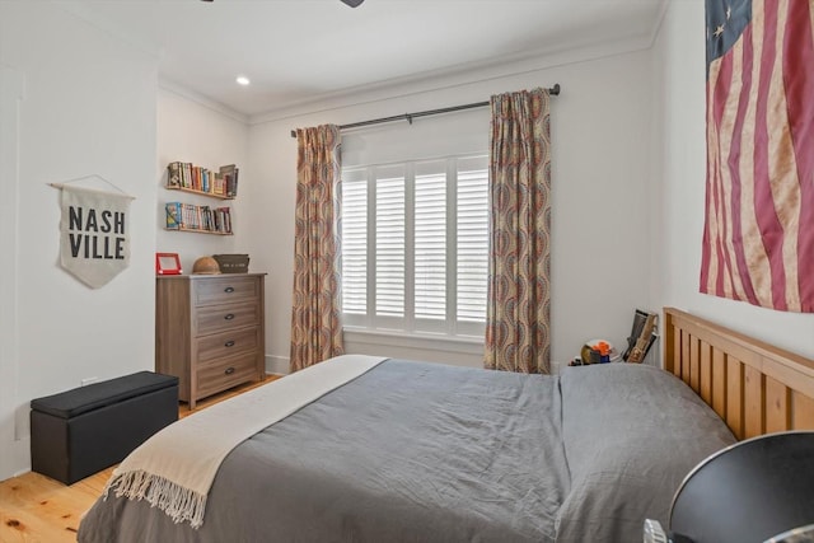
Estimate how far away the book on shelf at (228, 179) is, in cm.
393.9
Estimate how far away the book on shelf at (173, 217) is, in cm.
347.3
